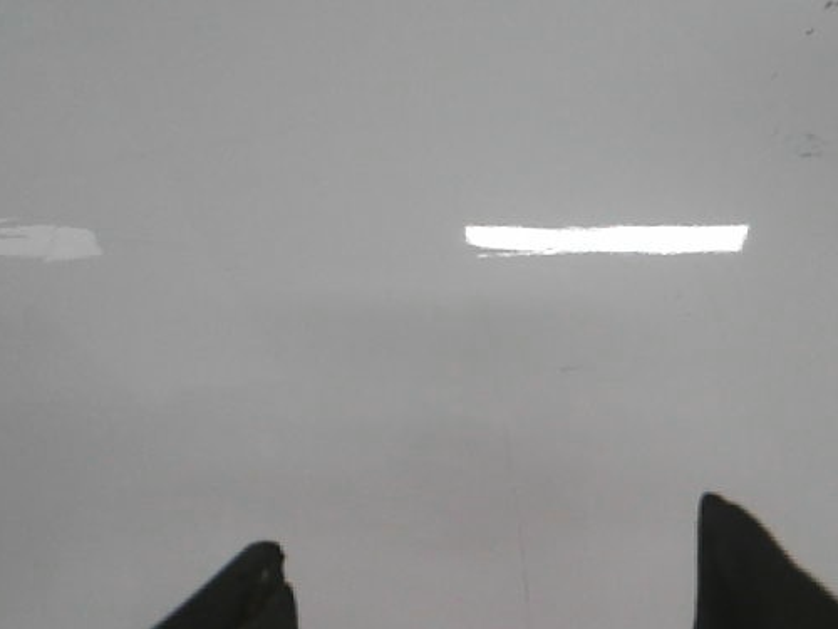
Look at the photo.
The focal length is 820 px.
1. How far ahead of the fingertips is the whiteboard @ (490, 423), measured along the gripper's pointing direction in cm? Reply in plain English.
I'd say 22.7 cm.
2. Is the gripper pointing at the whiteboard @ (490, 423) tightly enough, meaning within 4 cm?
Nope.
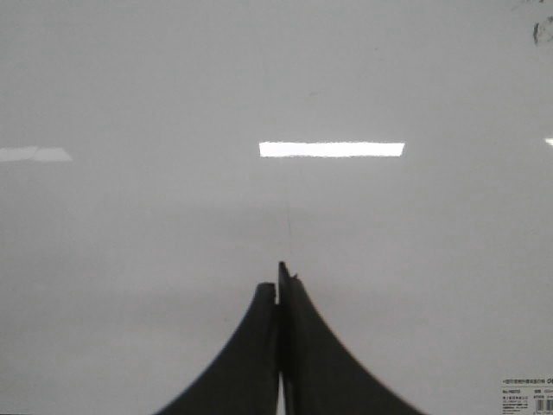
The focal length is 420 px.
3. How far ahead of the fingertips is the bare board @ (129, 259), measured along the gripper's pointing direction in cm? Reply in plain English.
I'd say 19.1 cm.
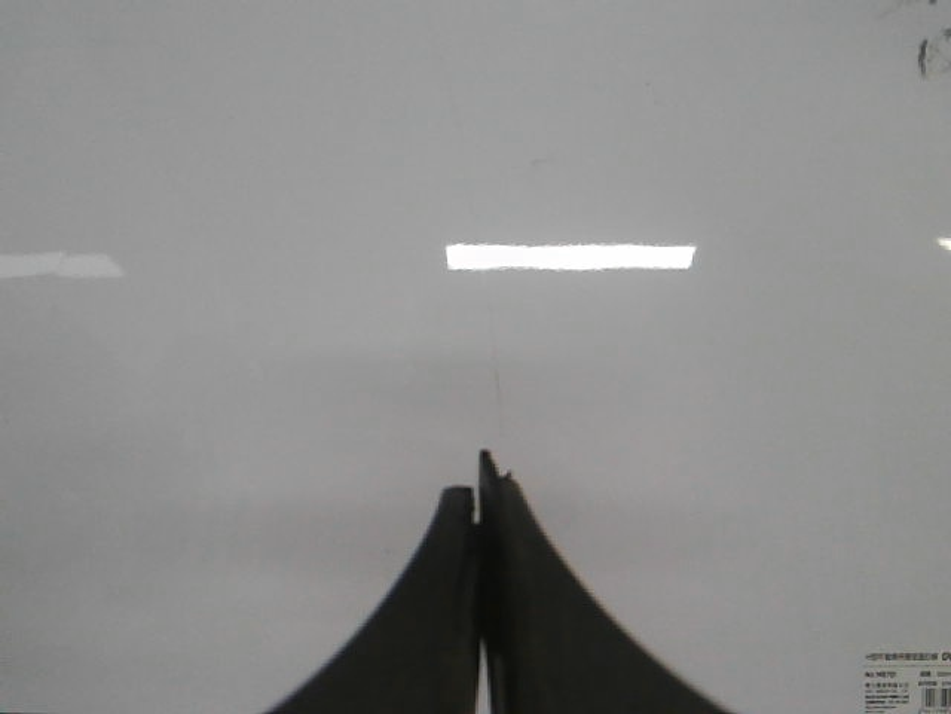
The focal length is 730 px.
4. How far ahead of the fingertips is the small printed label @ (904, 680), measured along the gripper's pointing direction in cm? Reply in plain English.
I'd say 15.0 cm.
